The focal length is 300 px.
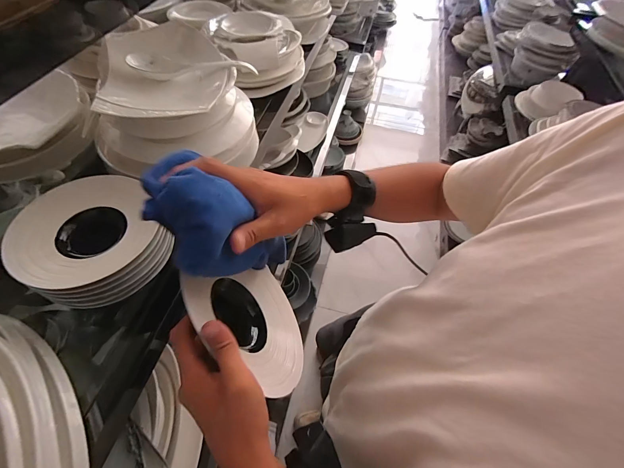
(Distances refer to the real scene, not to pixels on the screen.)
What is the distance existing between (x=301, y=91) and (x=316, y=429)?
1220 mm

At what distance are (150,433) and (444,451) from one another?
21.82 inches

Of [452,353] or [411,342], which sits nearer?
[452,353]

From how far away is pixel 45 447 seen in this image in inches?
13.62

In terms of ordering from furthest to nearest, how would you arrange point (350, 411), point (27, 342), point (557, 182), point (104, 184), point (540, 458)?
1. point (104, 184)
2. point (27, 342)
3. point (350, 411)
4. point (557, 182)
5. point (540, 458)

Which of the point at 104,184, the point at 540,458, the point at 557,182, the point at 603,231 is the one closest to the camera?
the point at 540,458

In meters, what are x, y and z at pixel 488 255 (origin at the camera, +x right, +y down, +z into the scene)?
(0.142, 0.017, 0.245)

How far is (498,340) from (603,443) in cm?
7.0

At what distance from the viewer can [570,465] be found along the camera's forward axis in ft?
0.477

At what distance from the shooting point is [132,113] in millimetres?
465

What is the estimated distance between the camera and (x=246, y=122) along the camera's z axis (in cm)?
72.5

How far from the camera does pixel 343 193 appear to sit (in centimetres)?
33.7

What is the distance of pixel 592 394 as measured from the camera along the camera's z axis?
0.148m

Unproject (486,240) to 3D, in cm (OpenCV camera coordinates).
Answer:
(14.8, 0.5, 25.9)

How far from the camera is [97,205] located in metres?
0.475

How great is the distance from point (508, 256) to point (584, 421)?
4.35 inches

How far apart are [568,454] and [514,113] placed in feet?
5.728

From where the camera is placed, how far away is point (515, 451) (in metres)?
0.167

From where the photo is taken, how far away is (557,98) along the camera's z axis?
1383 mm

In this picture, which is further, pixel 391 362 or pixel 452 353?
pixel 391 362

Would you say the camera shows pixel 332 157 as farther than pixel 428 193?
Yes

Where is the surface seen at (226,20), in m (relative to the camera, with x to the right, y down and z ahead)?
(-0.222, -0.556, 0.791)

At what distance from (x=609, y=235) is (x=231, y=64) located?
60.1 cm
